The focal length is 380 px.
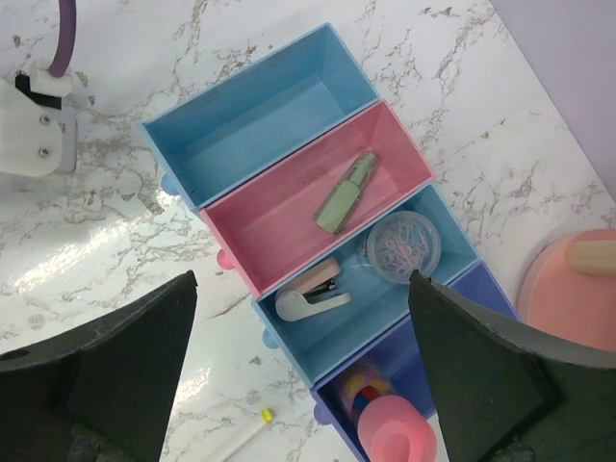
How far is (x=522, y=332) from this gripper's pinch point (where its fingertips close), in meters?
0.081

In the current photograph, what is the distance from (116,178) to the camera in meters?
0.330

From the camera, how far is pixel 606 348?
35.5 cm

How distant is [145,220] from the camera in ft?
1.085

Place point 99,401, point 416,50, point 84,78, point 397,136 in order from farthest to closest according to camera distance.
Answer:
point 416,50 > point 84,78 > point 397,136 > point 99,401

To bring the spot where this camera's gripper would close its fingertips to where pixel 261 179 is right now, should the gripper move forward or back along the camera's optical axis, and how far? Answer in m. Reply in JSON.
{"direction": "forward", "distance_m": 0.134}

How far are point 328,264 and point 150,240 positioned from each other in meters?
0.158

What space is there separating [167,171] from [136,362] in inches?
7.34

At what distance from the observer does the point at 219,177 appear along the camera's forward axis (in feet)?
1.109

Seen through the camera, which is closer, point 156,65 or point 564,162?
point 156,65

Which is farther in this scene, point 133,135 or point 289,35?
point 289,35

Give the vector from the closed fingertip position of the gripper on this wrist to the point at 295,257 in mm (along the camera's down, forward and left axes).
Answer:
(2, 193, 7)

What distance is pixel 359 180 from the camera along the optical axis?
0.343 meters

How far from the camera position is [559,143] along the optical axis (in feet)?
1.297

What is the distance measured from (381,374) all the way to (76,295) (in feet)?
0.862

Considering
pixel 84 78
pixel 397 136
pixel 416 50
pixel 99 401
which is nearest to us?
pixel 99 401

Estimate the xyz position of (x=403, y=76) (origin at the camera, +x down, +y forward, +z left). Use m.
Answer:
(-0.155, 0.374, -0.097)

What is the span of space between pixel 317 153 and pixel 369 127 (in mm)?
56

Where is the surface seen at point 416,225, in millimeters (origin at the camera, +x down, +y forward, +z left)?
(-5, 313, -91)

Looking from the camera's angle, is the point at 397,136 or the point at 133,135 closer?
the point at 397,136

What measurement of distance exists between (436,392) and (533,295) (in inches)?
11.25

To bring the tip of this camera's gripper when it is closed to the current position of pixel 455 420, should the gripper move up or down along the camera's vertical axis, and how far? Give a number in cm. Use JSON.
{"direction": "down", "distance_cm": 3.2}

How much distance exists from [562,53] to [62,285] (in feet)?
1.675

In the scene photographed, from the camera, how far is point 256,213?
34.1 centimetres

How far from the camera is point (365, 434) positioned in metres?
0.232

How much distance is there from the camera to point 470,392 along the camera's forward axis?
0.095 metres

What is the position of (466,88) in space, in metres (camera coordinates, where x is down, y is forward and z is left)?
(-0.148, 0.383, -0.164)
